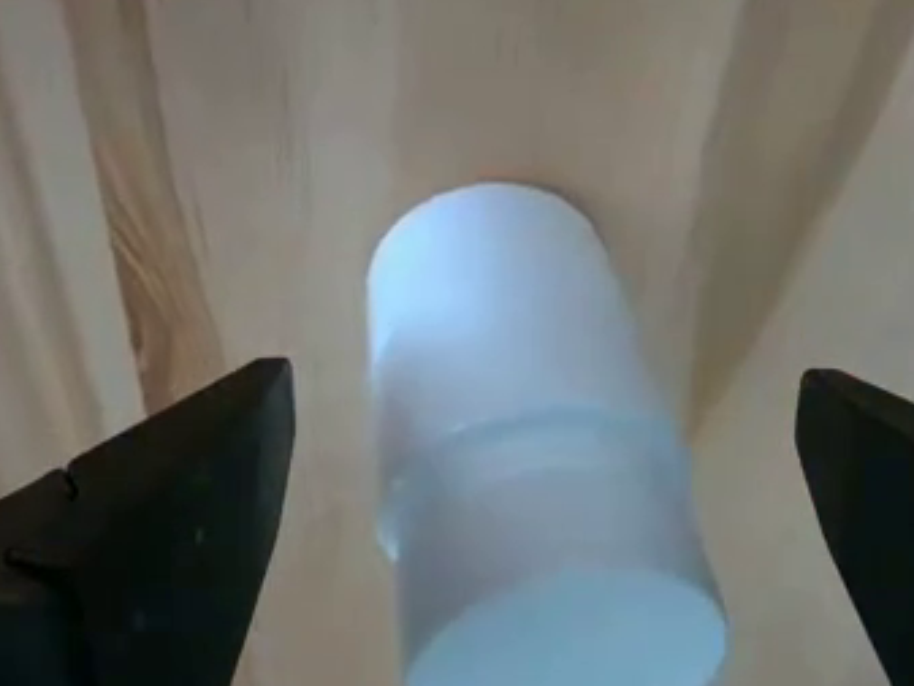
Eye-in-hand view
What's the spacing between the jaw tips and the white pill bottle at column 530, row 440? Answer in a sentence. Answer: From the end effector fingertips to the white pill bottle at column 530, row 440 it is 7 mm.
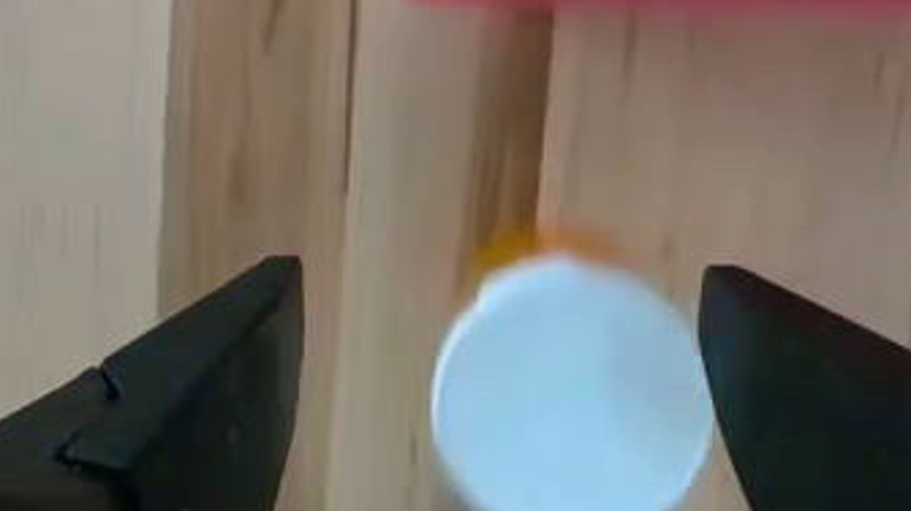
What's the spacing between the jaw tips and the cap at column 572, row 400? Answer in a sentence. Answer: From the end effector fingertips to the cap at column 572, row 400 it is 42 mm.
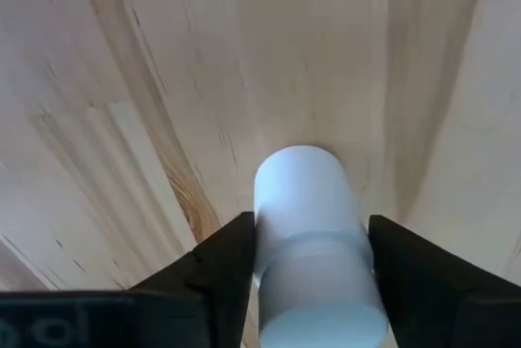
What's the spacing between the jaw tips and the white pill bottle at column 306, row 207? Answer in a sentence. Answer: From the end effector fingertips to the white pill bottle at column 306, row 207 it is 14 mm.
